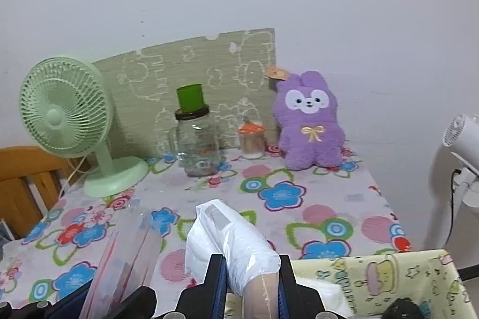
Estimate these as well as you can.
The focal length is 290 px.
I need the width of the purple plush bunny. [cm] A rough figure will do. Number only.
12
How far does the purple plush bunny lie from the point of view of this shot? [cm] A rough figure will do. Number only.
55
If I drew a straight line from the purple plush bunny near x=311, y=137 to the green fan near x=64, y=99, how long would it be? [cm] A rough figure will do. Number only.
48
